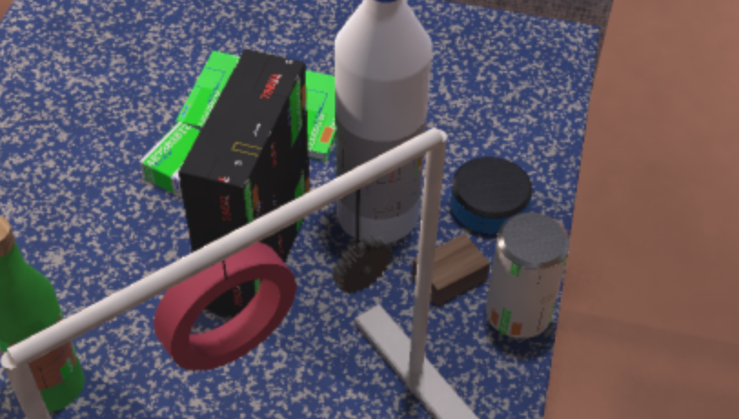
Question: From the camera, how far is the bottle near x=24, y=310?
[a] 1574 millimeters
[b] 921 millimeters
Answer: b

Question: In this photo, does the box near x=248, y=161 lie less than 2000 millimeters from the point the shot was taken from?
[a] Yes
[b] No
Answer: a

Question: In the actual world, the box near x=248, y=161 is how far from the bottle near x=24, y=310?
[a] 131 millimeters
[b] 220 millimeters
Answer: b

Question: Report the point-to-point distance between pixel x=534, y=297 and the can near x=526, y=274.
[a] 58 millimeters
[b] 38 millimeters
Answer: b

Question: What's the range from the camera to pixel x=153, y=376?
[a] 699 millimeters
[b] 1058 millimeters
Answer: b

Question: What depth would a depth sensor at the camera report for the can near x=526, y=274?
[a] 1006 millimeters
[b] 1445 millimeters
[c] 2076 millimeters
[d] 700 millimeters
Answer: a

